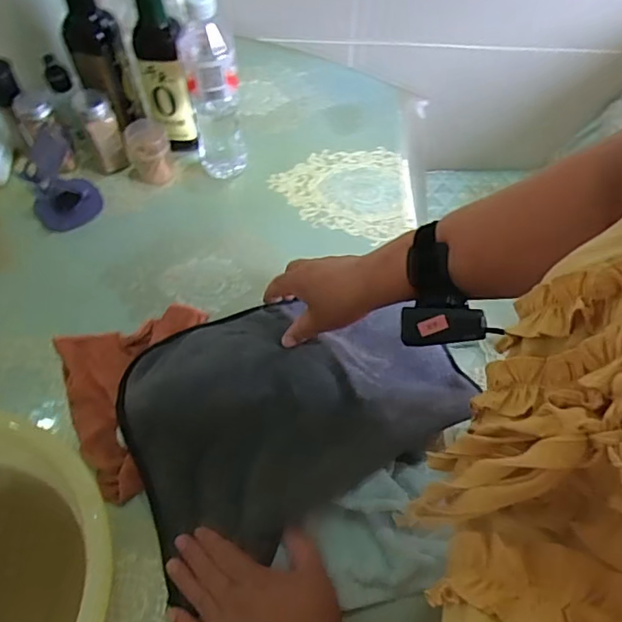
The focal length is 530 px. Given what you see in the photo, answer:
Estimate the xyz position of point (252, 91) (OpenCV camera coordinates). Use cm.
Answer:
(-9.4, -35.1, 85.3)

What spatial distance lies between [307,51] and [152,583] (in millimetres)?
840

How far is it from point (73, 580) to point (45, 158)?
493 mm

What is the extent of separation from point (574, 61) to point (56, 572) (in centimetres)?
113.1

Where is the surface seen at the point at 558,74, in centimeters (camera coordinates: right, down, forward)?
(47.8, -45.7, 103.1)

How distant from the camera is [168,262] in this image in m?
0.681

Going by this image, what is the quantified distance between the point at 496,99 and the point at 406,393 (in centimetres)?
79.4

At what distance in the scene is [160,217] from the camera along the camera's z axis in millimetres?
716

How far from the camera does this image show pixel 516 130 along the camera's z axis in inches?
45.72

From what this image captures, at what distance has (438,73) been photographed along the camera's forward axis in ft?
3.383

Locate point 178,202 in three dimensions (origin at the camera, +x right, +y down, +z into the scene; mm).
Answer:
(-183, -149, 732)

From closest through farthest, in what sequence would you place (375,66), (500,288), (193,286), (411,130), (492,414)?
(492,414) < (500,288) < (193,286) < (411,130) < (375,66)

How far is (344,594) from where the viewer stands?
0.473m

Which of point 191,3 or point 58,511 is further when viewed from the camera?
point 191,3

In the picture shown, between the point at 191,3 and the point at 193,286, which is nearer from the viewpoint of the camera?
the point at 191,3

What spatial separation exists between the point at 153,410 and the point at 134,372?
6.4 centimetres

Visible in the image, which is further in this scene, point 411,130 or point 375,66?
point 375,66

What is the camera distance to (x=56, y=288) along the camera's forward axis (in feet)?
2.128

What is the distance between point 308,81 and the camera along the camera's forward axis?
875mm

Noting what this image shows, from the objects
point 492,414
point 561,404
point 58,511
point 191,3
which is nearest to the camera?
point 561,404

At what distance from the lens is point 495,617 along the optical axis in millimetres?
173

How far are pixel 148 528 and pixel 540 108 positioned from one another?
1.074 metres

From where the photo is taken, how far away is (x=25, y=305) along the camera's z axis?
627mm
